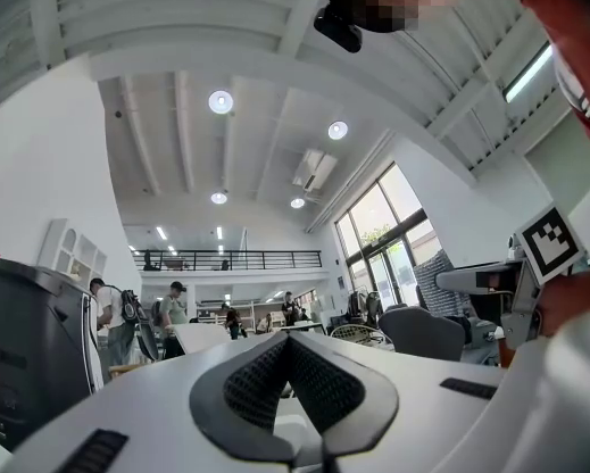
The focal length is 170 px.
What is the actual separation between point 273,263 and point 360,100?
533.0 centimetres

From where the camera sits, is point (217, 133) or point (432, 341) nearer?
point (432, 341)

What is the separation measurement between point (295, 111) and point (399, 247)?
4.47 meters

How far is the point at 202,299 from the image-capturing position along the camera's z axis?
16.940 ft

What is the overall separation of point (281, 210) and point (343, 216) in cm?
241.0

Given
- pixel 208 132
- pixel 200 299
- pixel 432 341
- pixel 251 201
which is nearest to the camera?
pixel 432 341

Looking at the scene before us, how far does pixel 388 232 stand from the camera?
176.84 inches

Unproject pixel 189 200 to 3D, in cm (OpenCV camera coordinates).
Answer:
(-369.9, -131.2, 542.0)

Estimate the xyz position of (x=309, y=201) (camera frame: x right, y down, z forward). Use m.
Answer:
(0.568, -1.329, 6.537)

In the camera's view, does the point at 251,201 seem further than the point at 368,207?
Yes

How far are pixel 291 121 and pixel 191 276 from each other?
5.34 m

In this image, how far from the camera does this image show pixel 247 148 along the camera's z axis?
4673 mm

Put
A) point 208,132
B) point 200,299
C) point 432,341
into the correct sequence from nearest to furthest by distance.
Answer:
point 432,341 < point 208,132 < point 200,299

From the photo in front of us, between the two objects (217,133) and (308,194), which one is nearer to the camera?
(217,133)

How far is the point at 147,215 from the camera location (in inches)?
186.60

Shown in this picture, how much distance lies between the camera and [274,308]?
5762 millimetres

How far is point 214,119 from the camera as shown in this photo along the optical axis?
3.86 m

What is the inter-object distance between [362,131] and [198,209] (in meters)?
5.76

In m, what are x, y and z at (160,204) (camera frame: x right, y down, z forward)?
(-4.637, -1.203, 5.010)

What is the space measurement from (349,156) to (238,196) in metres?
4.03

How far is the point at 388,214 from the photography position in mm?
4536

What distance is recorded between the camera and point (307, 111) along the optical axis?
3.95 meters

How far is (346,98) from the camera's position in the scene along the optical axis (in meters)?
1.17
